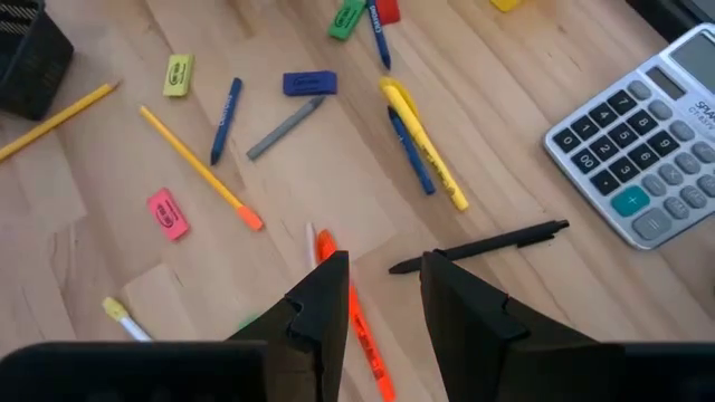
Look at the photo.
If the black pen at pixel (480, 248) and the orange stick at pixel (360, 324) swapped places, would the black pen at pixel (480, 248) end up farther left in the picture?

Yes

If the black pen at pixel (480, 248) is the target, is a rightward correction in the camera view the wrong move?

No

